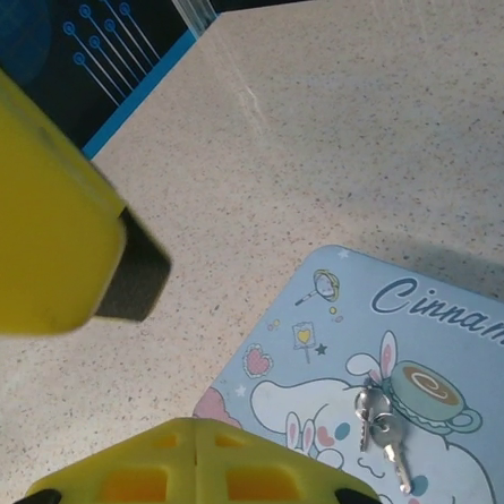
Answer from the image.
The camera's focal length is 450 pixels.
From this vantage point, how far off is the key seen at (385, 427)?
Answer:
around 182 millimetres
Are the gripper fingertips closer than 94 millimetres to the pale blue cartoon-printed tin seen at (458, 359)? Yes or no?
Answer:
no
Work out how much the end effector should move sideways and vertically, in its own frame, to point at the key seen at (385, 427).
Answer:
right by 79 millimetres, down by 65 millimetres
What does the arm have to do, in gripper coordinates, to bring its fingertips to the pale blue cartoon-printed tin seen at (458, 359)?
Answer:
right by 109 millimetres, down by 39 millimetres, forward by 79 millimetres
